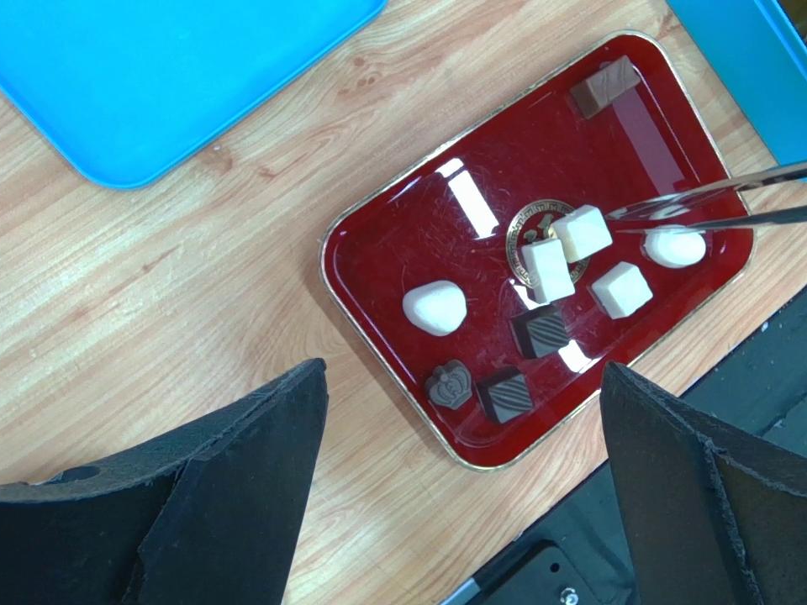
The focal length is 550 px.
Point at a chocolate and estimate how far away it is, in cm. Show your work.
Pixel: (616, 78)
Opposite edges: (577, 105), (635, 68)
Size in the image = sqrt((635 - 577)^2 + (105 - 68)^2) = 69 px
True size: about 4.0 cm
Depth = focal length * true size / size in the image = 550 * 4.0 / 69 = 31.9 cm
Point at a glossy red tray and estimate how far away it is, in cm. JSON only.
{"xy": [441, 228], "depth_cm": 30.8}
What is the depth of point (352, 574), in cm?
31.0
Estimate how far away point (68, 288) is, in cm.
26.3
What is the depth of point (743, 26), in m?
0.312
